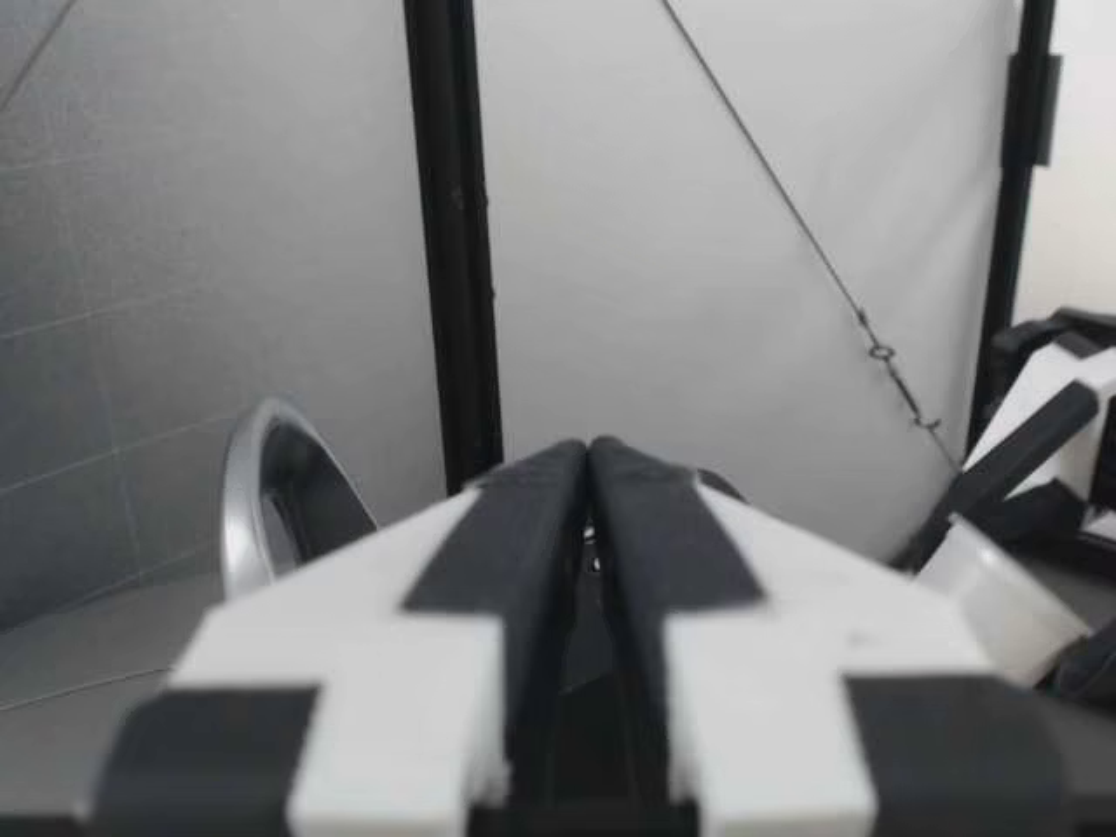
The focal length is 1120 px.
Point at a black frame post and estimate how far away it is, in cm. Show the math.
Location: (450, 246)
Edges: (426, 247), (489, 243)
Size in the image = √((489 − 426)² + (247 − 243)²) = 63 px
Real size ≈ 2.6 cm
Depth = focal length × real size ÷ size in the image = 1120 × 2.6 ÷ 63 = 46.2 cm
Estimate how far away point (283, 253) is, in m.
0.400
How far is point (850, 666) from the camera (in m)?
0.061
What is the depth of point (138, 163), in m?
0.353
